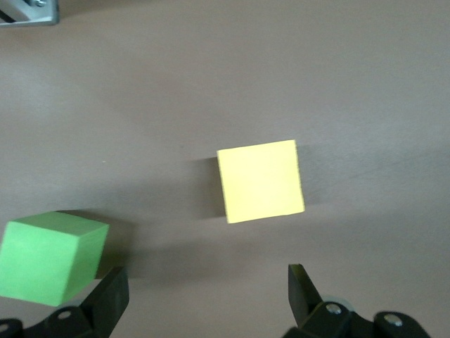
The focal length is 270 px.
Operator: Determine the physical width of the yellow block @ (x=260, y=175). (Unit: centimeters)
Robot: around 6.3 cm
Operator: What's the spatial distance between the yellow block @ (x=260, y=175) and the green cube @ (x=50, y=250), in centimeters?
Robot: around 18.0 cm
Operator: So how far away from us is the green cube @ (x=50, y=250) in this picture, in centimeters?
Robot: around 21.8 cm
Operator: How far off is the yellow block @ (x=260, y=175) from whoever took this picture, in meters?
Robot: around 0.221 m
